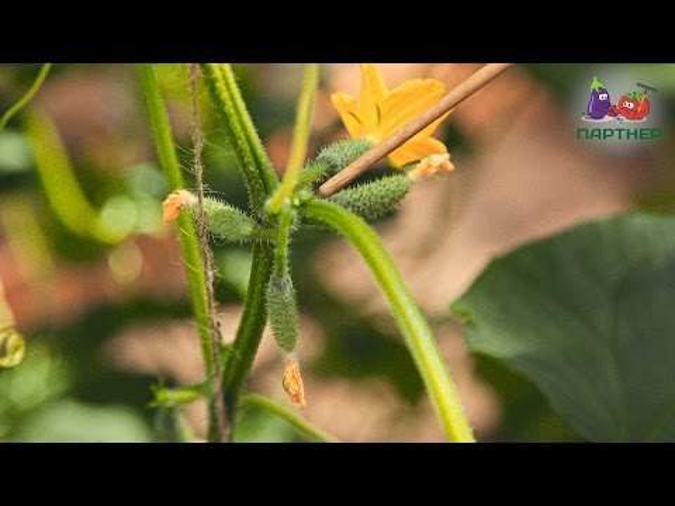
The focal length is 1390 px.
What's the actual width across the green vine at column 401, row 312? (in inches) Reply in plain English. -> Probably around 0.3 inches.
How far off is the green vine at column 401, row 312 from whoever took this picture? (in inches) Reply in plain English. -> 16.4 inches, roughly.
